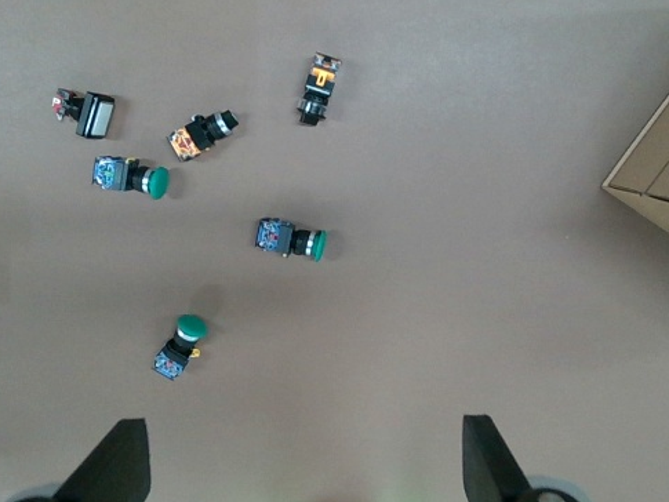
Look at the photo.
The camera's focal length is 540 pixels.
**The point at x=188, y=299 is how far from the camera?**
67.0 cm

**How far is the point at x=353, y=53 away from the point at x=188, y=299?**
35.8 cm

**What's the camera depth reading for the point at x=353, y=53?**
59.1 cm

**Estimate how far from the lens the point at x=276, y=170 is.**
62.6 cm

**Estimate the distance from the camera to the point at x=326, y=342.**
67.6 cm

